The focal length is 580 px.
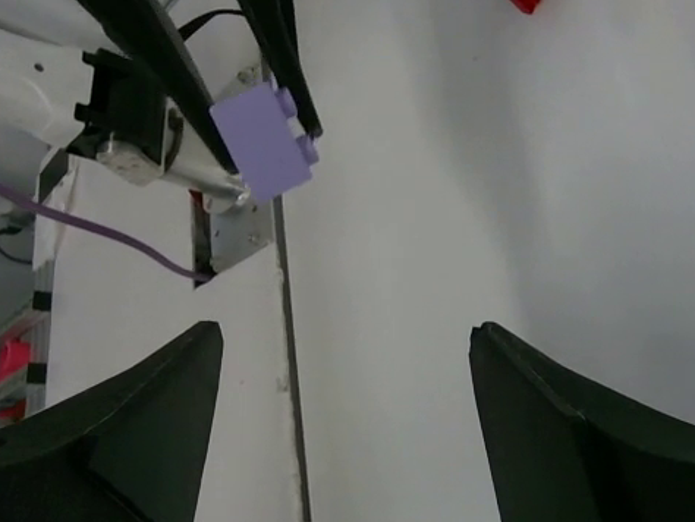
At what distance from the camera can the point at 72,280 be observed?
2.684 ft

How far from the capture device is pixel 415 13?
43.8cm

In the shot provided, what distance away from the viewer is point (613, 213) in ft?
0.996

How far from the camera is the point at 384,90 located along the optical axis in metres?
0.445

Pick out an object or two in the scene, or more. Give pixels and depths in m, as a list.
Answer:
- purple lego (264, 144): 0.175 m

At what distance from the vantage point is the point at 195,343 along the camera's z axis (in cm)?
12.8

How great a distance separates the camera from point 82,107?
1.376 ft

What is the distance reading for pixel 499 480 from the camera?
0.124m

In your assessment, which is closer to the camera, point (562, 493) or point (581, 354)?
point (562, 493)

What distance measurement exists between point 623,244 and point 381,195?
0.179m

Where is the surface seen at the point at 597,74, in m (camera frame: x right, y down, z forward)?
(0.143, -0.107, 0.325)

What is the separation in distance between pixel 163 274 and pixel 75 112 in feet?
0.794

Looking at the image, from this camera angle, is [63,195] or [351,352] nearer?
[351,352]

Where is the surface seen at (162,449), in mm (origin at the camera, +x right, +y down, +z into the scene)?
(-33, 34, 104)

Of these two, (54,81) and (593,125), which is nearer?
(593,125)

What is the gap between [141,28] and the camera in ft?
0.543

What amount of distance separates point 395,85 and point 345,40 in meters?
0.087

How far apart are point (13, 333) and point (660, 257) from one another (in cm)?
92.8
